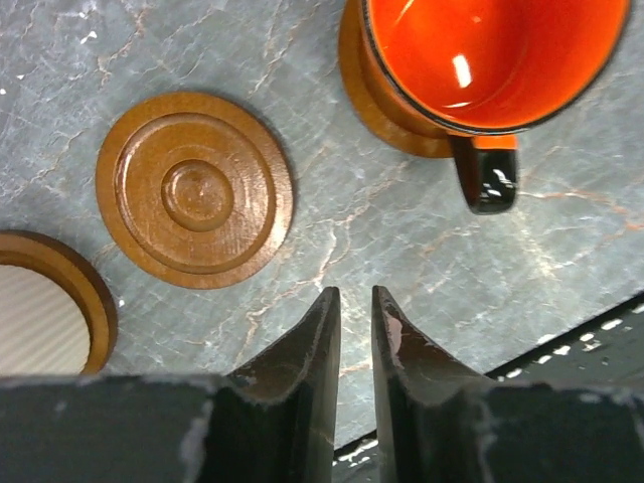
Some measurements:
> How far is pixel (603, 105) from me, looking through this camera?
I'd estimate 22 centimeters.
> How far back from the lens is pixel (343, 311)?
Around 27 centimeters.
> How much distance lies between pixel (252, 192) and pixel (607, 101), point to point?
They're about 20 centimeters apart.
> closest to cam between pixel (607, 101) and pixel (69, 154)?
Should be pixel (607, 101).
